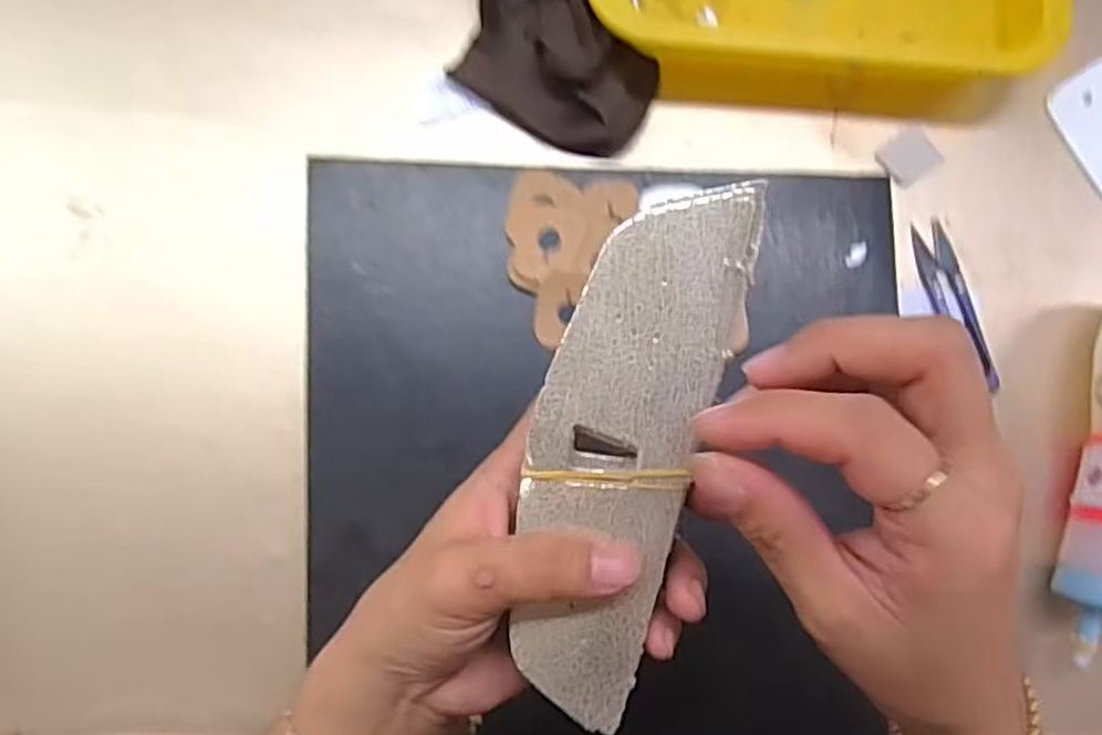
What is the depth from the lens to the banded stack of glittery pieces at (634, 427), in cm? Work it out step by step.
Edge pixels: (742, 182), (568, 719)
Actual span across the line of sight ≈ 17.6 cm
Span in the image = √((742 − 568)² + (719 − 182)²) = 564 px
Focal length ≈ 770 px
Depth = focal length × actual span ÷ span in the image = 770 × 17.6 ÷ 564 = 24.0 cm
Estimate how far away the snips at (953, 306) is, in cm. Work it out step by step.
Edge pixels: (931, 220), (995, 392)
Actual span across the line of sight ≈ 10.3 cm
Span in the image = √((995 − 931)² + (392 − 220)²) = 184 px
Depth = focal length × actual span ÷ span in the image = 770 × 10.3 ÷ 184 = 43.1 cm
